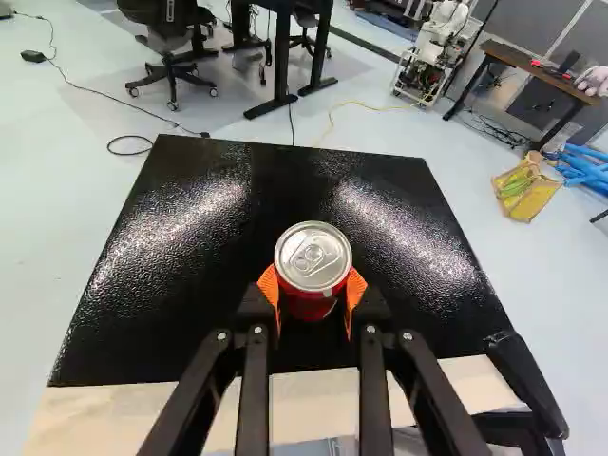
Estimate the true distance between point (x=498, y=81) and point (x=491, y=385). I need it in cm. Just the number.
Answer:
331
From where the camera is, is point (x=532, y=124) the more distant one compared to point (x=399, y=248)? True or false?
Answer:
true
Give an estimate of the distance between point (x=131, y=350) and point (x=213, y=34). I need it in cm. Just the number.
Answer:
364
